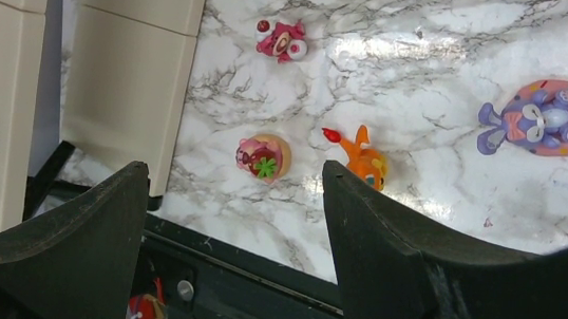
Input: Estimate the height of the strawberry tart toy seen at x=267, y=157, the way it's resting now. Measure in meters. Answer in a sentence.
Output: It stands 0.056 m high.
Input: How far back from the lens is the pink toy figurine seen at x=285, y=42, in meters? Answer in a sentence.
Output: It's 0.435 m away.
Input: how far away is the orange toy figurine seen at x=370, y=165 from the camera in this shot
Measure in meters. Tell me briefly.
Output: 0.386 m, roughly.
